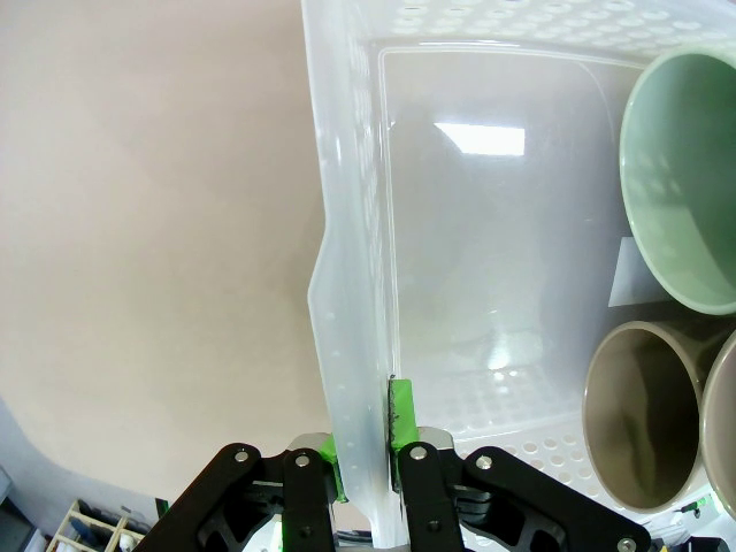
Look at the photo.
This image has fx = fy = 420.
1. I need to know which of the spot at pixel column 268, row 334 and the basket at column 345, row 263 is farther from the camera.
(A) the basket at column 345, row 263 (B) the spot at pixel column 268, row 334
B
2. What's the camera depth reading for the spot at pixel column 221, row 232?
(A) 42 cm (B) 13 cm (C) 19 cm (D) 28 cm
C
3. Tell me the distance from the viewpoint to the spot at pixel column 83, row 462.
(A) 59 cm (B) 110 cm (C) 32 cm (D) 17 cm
C
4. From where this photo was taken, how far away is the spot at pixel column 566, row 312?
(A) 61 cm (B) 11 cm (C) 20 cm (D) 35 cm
C
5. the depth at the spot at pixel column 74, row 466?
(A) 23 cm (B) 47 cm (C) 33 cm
C
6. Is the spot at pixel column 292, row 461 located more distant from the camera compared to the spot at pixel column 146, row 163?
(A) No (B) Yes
A
